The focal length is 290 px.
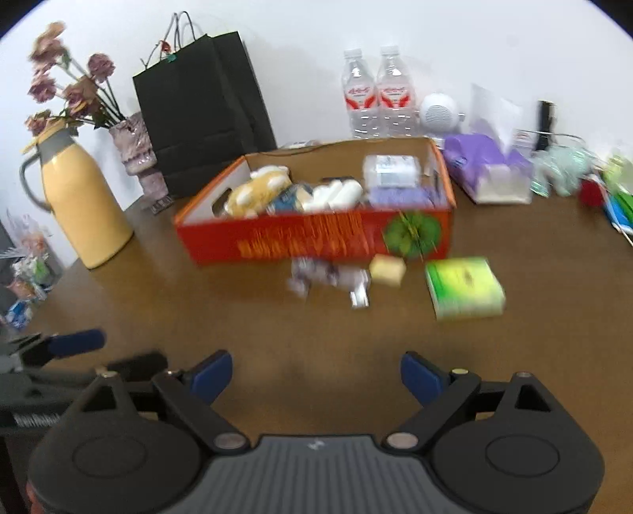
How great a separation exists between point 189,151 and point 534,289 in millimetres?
626

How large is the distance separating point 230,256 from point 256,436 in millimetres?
223

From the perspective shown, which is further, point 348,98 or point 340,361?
point 348,98

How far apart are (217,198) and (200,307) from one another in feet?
0.612

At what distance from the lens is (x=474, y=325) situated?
0.225 m

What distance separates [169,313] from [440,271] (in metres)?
0.302

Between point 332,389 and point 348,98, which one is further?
point 348,98

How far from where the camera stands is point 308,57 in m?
0.437

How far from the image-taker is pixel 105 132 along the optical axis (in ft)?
2.079

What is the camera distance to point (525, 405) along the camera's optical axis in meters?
0.071

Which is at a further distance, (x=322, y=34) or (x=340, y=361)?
(x=322, y=34)

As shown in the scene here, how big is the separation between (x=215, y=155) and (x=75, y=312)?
0.395m

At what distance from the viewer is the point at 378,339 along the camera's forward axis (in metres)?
0.240

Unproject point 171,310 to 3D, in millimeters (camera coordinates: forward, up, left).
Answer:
(324, -29, 176)

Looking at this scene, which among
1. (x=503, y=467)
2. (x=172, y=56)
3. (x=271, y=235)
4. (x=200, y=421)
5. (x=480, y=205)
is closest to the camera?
(x=503, y=467)

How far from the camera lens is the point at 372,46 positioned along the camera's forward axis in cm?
39.2

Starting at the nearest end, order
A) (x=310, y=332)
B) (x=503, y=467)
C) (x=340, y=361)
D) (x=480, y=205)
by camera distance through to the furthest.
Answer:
(x=503, y=467) < (x=340, y=361) < (x=310, y=332) < (x=480, y=205)

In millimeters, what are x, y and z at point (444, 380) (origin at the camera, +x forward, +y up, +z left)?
(96, -34, -46)

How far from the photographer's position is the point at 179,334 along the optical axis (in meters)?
0.292

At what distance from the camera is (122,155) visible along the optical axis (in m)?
0.545

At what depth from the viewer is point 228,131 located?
46.8 centimetres

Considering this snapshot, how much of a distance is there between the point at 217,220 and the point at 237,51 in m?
0.397

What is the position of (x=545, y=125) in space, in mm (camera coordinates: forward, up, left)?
(364, 304, -429)
